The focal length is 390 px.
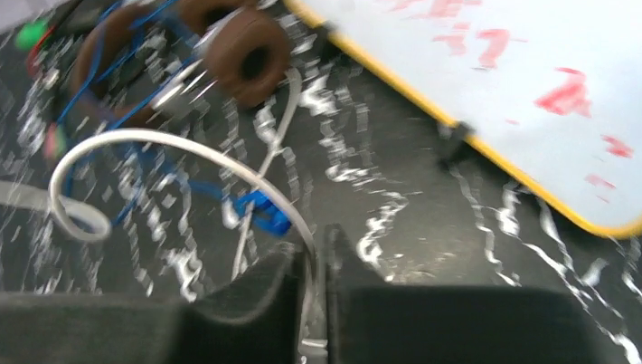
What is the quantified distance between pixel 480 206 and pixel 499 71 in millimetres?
100

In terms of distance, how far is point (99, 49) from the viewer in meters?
0.42

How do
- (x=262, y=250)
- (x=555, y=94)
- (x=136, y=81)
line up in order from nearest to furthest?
(x=555, y=94)
(x=262, y=250)
(x=136, y=81)

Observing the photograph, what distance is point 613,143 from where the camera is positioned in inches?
8.81

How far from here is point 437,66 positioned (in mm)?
290

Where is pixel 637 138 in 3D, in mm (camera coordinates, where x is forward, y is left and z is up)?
(215, -180, 25)

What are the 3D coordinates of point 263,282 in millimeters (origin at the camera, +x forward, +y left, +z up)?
(88, 13, -23)

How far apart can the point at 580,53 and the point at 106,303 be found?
268 mm

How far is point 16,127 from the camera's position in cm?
44.3

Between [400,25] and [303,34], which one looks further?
[303,34]

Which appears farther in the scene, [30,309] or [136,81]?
[136,81]

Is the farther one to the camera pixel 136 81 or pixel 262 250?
pixel 136 81

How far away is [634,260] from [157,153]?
402 mm

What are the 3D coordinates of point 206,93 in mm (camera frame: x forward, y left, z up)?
(396, 114, 88)

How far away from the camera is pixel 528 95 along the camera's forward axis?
25.0 centimetres

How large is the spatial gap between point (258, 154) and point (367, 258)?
0.14 metres

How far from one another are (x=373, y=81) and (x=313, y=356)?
237 mm

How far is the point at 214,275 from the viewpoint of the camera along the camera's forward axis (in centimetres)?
32.8

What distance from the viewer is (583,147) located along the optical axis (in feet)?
0.77

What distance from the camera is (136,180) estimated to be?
38.0cm

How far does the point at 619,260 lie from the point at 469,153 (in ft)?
0.41

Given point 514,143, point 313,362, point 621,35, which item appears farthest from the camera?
point 313,362

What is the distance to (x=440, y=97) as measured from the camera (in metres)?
0.30
